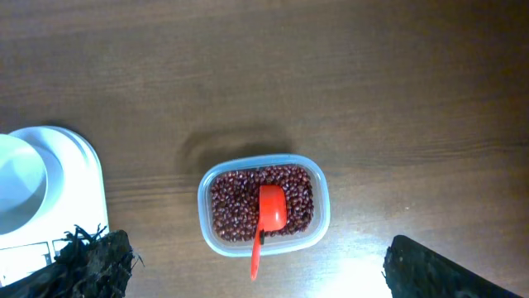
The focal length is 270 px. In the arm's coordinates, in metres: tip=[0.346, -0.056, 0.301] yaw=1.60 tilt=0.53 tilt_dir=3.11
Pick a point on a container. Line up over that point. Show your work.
Container: pixel (287, 243)
Spot straight below the gripper: (257, 195)
Gap right in the picture ≈ 0.038 m
Gap up in the picture ≈ -0.058 m
Picture right, in the arm's axes = (cos(yaw), sin(yaw)) = (cos(1.60), sin(1.60)) = (-0.029, 1.000)
Picture up, in the arm's axes = (-sin(yaw), cos(yaw)) = (-1.000, -0.029)
Move = gap right * picture right + gap up * picture up = 0.038 * (-0.029, 1.000) + (-0.058) * (-1.000, -0.029) = (0.057, 0.040) m
New position = tip + move = (0.346, -0.056) + (0.057, 0.040) = (0.403, -0.016) m
Distance to move = sqrt(0.057^2 + 0.040^2) = 0.070 m
Already lined up (within 0.02 m)? 0.070 >= 0.02, so no
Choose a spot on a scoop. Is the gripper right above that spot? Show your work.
Scoop: pixel (273, 201)
Spot straight below the gripper: (257, 195)
Gap right in the picture ≈ 0.020 m
Gap up in the picture ≈ -0.006 m
Picture right, in the arm's axes = (cos(yaw), sin(yaw)) = (cos(1.60), sin(1.60)) = (-0.029, 1.000)
Picture up, in the arm's axes = (-sin(yaw), cos(yaw)) = (-1.000, -0.029)
Move = gap right * picture right + gap up * picture up = 0.020 * (-0.029, 1.000) + (-0.006) * (-1.000, -0.029) = (0.005, 0.020) m
New position = tip + move = (0.346, -0.056) + (0.005, 0.020) = (0.351, -0.036) m
Distance to move = sqrt(0.005^2 + 0.020^2) = 0.021 m
Lined up (within 0.02 m)? 0.021 >= 0.02, so no
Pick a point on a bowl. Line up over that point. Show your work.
Bowl: pixel (22, 168)
Spot straight below the gripper: (257, 195)
Gap right in the picture ≈ -0.317 m
Gap up in the picture ≈ 0.034 m
Picture right, in the arm's axes = (cos(yaw), sin(yaw)) = (cos(1.60), sin(1.60)) = (-0.029, 1.000)
Picture up, in the arm's axes = (-sin(yaw), cos(yaw)) = (-1.000, -0.029)
Move = gap right * picture right + gap up * picture up = -0.317 * (-0.029, 1.000) + 0.034 * (-1.000, -0.029) = (-0.025, -0.318) m
New position = tip + move = (0.346, -0.056) + (-0.025, -0.318) = (0.321, -0.374) m
Distance to move = sqrt((-0.025)^2 + (-0.318)^2) = 0.319 m
Already lined up (within 0.02 m)? 0.319 >= 0.02, so no
